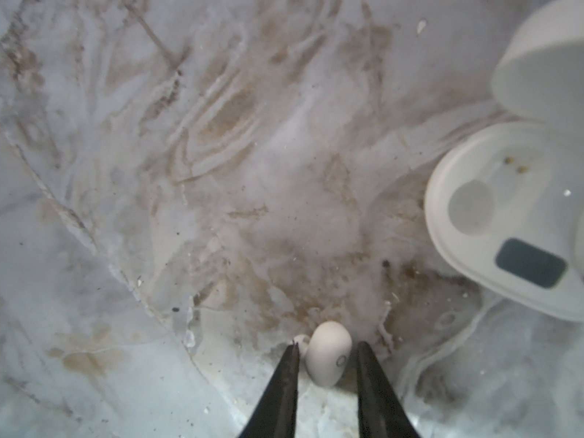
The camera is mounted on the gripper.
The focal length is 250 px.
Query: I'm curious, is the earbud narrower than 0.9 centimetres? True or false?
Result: False.
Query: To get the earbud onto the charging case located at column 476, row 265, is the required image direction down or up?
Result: Up.
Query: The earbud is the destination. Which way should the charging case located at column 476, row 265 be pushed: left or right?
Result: Left.
